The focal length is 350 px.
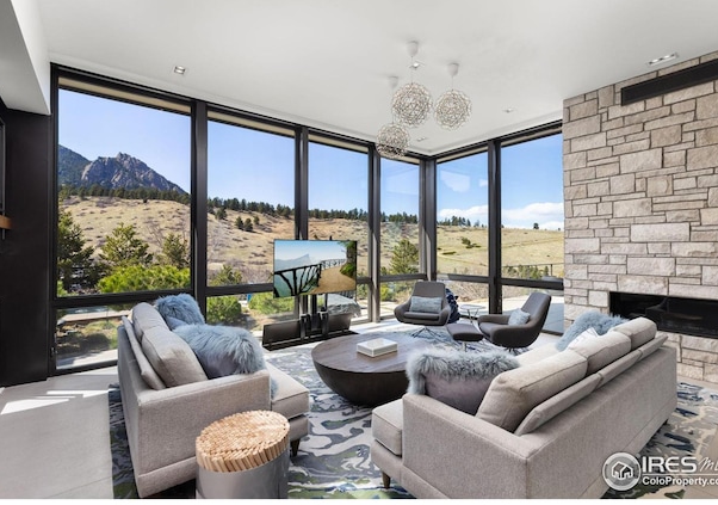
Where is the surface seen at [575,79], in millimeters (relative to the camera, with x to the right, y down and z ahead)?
(2399, -1911, 3875)

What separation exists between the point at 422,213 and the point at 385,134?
10.8 ft

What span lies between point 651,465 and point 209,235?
15.4ft

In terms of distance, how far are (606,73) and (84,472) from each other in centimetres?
557

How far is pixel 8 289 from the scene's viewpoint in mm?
3418

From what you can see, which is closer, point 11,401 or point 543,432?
point 543,432

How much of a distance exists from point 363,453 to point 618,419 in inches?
56.4

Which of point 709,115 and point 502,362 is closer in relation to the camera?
point 502,362

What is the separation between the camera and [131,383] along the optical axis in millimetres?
1986

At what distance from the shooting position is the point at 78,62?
3.58 metres

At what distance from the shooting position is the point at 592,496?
156 cm

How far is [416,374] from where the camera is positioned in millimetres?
1703

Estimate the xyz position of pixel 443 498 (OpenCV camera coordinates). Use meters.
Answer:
(0.37, 1.07, 1.51)

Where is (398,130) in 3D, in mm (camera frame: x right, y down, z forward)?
(428, -1288, 3754)

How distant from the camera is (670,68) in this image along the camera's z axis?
3.60 m

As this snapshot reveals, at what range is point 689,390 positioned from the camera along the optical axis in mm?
3146

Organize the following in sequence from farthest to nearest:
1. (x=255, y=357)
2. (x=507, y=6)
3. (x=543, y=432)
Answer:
(x=507, y=6) > (x=255, y=357) > (x=543, y=432)

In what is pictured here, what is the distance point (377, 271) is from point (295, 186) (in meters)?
2.03

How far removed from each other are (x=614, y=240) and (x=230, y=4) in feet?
14.8

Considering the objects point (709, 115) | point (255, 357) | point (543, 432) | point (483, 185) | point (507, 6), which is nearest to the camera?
point (543, 432)

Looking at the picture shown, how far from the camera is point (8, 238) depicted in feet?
11.2

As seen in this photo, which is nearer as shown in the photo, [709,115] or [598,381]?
[598,381]

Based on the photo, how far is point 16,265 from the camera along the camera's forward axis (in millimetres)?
3438
